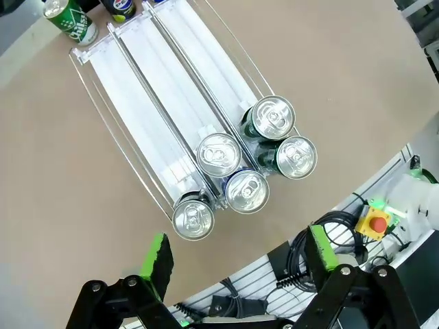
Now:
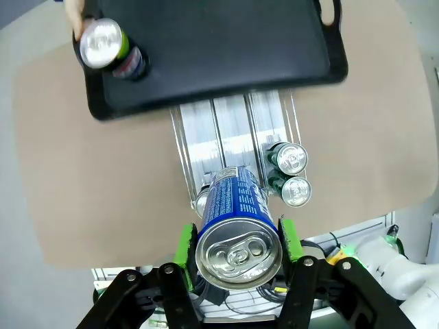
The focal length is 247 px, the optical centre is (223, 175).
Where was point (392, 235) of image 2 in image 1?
[417, 167]
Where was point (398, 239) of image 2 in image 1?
[423, 169]
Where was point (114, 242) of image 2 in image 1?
hidden
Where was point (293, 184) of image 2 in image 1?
[289, 148]
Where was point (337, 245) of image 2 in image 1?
[364, 203]
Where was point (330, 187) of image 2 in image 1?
[333, 140]
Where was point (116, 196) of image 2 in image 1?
[96, 248]
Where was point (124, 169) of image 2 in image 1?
[91, 215]
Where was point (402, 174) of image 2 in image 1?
[404, 95]
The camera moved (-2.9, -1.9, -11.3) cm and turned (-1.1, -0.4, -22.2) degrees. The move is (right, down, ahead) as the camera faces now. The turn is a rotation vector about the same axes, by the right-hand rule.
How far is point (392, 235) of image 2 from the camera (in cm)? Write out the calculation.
In image 1: (417, 167)
Lens distortion: too large to triangulate
Depth by eye ≈ 69.7 cm
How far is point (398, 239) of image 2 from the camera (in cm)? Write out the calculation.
In image 1: (423, 169)
Lens distortion: too large to triangulate
Depth by eye ≈ 69.7 cm
